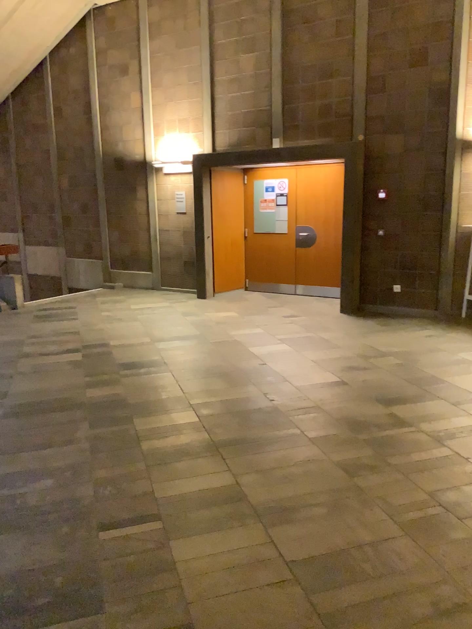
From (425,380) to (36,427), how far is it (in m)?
3.10

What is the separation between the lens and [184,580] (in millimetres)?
2139

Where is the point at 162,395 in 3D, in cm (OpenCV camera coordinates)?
(-58, 70, 415)

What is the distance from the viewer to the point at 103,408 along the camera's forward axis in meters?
3.92

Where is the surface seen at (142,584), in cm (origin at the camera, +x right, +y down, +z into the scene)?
(-37, 112, 211)

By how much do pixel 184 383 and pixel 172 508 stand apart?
183 centimetres

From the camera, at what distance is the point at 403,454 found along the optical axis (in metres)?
3.15

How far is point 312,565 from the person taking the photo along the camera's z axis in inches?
86.9

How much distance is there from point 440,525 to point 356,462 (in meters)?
0.67

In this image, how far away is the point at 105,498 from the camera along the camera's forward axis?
2727 millimetres

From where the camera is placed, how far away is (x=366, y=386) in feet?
14.2

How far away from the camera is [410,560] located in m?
2.23

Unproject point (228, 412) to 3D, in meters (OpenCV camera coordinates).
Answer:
(-0.05, 0.77, 3.82)

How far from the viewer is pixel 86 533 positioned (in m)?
2.44

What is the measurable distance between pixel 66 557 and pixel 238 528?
30.6 inches

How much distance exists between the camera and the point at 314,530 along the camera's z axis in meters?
2.43

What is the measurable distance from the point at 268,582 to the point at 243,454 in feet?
3.60
